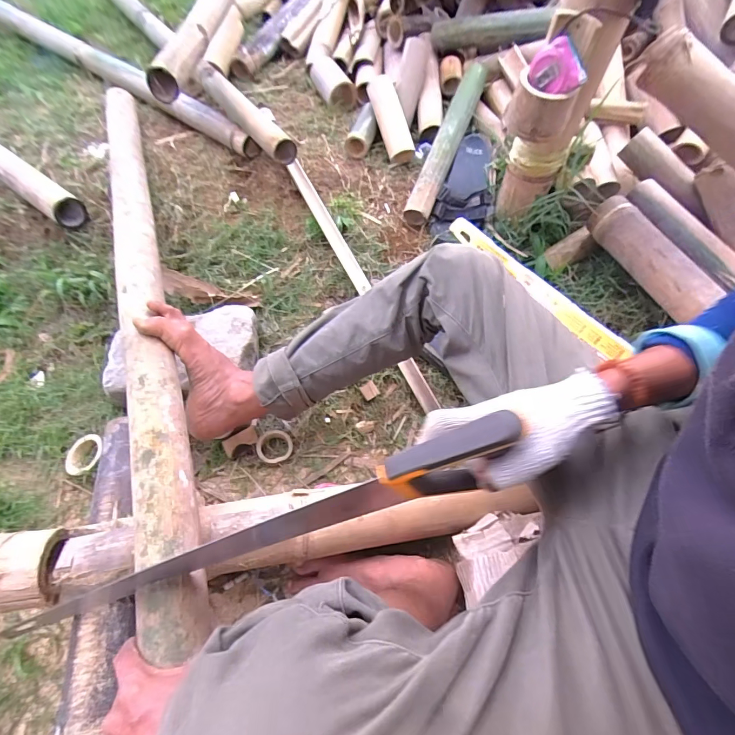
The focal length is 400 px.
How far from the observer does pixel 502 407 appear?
354 millimetres

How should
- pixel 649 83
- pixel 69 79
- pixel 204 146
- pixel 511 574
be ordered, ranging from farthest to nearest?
1. pixel 69 79
2. pixel 204 146
3. pixel 649 83
4. pixel 511 574

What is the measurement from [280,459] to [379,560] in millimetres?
246

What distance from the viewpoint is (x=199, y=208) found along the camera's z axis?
3.073 ft

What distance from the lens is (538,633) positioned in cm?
28.2

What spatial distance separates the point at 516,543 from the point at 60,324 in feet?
3.274

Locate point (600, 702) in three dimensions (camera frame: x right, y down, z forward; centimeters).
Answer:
(14.8, 21.2, 25.4)

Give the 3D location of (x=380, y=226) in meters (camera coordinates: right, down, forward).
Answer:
(0.029, -0.322, 0.915)

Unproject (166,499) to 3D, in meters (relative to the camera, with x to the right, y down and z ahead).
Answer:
(-0.233, 0.153, 0.463)

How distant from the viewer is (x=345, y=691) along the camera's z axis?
18.1 cm

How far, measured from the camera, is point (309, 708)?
6.74 inches

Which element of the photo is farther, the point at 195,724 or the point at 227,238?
the point at 227,238

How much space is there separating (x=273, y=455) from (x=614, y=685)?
0.558 m

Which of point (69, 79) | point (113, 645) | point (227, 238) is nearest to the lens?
point (113, 645)

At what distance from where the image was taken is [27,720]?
532 mm

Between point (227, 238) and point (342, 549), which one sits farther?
point (227, 238)

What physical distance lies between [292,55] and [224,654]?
1573 mm

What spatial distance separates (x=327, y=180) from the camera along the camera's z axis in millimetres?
957

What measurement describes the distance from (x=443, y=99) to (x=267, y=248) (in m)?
0.600

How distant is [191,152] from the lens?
100.6 centimetres

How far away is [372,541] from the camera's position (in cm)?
55.5

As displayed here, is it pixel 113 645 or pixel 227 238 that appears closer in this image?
pixel 113 645

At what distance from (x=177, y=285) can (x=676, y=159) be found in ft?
3.443
